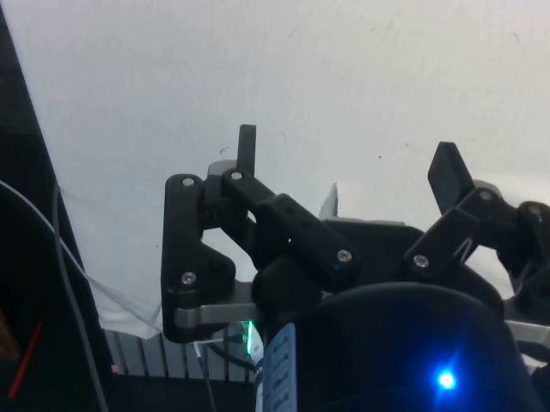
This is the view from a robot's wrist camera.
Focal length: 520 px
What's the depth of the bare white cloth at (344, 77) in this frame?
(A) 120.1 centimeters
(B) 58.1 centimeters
B
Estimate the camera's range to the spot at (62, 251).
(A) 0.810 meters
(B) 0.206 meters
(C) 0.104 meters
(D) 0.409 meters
A
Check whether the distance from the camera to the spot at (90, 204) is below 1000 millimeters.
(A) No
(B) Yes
B
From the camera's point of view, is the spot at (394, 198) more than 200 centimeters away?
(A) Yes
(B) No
B
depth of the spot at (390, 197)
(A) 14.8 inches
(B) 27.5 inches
B
